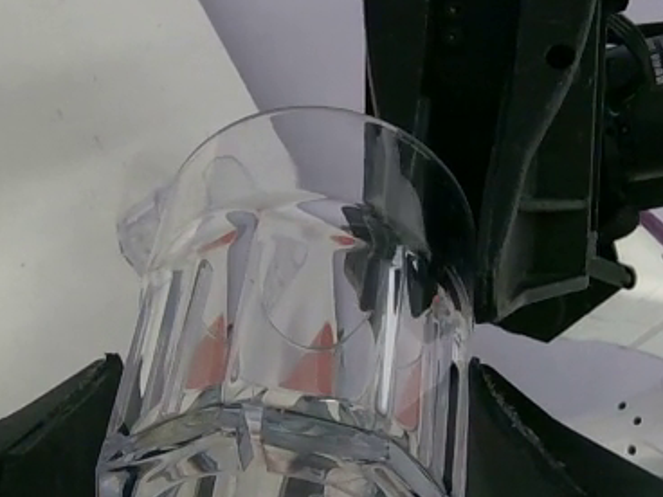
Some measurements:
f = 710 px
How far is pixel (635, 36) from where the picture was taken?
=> The depth is 0.272 metres.
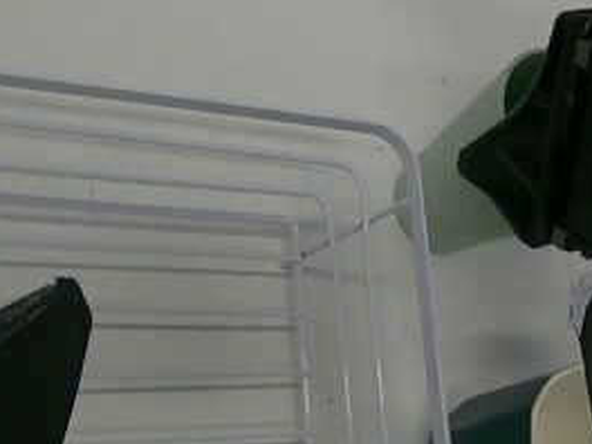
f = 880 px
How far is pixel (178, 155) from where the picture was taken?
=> The depth is 0.479 metres.
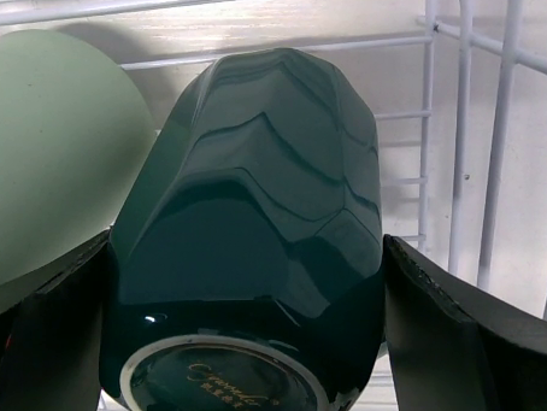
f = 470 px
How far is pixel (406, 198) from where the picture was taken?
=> The depth is 0.230 metres.
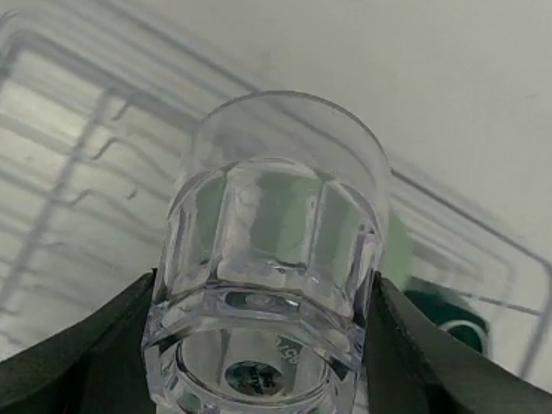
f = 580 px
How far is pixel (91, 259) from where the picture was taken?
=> The depth is 0.397 metres.
